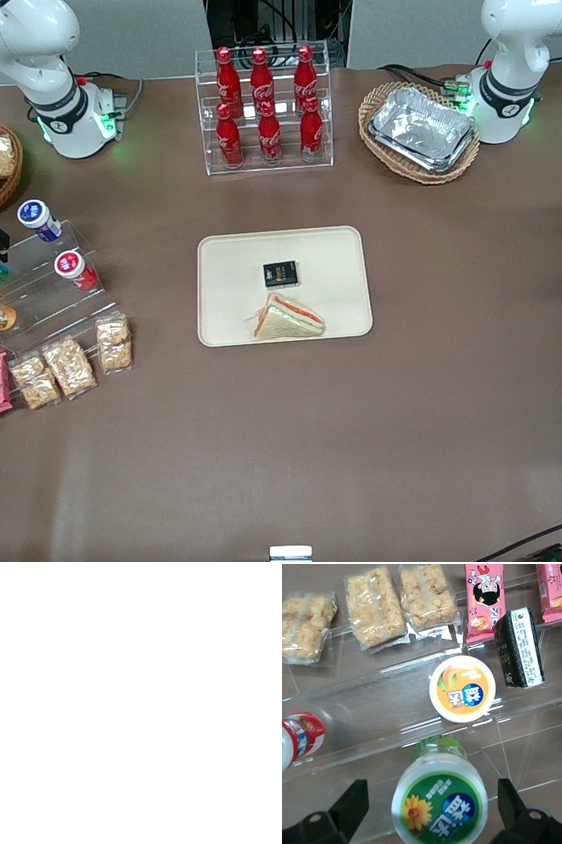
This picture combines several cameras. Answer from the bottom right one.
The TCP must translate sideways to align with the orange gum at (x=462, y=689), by 2cm right.
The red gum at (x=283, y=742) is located 13cm from the end effector's fingertips.
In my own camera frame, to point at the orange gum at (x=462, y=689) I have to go up.
